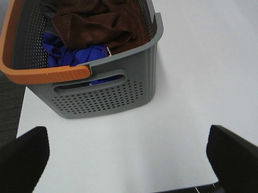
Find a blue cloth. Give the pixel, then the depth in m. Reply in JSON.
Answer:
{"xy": [76, 55], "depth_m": 0.461}

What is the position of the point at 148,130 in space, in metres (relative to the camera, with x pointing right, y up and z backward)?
(0.042, -0.089, -0.419)

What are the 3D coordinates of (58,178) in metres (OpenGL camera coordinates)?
(-0.134, -0.177, -0.390)

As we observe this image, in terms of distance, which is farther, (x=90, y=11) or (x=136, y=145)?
(x=90, y=11)

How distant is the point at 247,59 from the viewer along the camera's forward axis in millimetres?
482

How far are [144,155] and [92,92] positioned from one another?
0.530ft

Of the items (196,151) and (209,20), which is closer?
(196,151)

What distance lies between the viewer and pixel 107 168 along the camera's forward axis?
38.8cm

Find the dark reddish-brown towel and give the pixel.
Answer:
[96,22]

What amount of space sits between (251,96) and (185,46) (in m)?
0.198

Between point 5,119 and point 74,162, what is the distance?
3.810 ft

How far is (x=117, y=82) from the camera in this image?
33.4 cm

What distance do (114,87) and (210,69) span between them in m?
0.261

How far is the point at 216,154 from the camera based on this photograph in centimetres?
11.2

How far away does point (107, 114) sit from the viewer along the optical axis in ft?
1.444

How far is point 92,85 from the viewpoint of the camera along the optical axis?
0.336m

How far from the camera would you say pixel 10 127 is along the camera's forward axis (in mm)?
1292

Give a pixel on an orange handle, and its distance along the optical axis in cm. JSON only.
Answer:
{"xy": [44, 74], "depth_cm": 28.3}

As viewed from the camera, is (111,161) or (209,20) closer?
(111,161)

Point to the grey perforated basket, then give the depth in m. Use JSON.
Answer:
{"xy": [104, 90], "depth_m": 0.352}

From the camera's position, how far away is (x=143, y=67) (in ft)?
1.073
